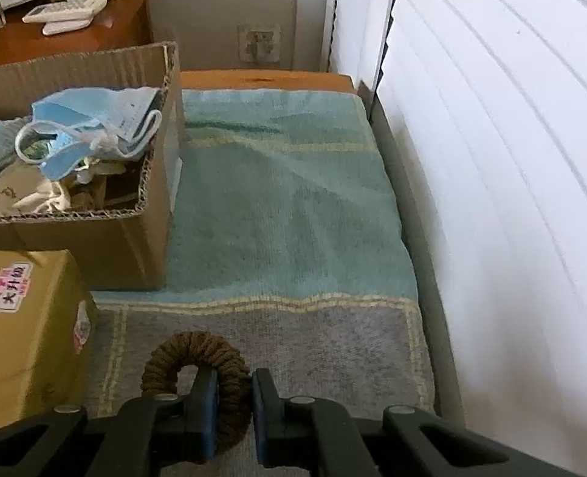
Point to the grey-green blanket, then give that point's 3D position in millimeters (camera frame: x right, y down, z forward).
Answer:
[292,221], at (0, -10, 256)

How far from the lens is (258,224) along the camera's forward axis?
252mm

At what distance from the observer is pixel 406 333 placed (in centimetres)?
21.8

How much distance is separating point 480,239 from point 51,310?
0.190 metres

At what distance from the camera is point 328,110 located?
1.093 feet

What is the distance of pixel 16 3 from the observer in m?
0.593

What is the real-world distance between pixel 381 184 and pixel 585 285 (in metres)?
0.174

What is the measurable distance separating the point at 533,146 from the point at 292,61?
2.714 ft

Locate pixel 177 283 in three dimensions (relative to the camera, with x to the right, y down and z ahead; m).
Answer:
(-0.059, 0.023, 0.225)

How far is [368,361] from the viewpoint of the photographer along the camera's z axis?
0.667 feet

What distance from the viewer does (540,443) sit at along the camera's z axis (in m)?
0.139

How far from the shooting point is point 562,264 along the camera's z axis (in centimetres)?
14.1

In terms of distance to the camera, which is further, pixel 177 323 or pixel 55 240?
pixel 177 323

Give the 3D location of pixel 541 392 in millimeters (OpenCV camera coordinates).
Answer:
(95, 55, 145)

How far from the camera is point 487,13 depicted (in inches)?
7.23

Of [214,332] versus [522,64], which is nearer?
[522,64]

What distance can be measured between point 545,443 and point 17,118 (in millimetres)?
342

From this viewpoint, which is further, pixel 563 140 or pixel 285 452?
pixel 563 140
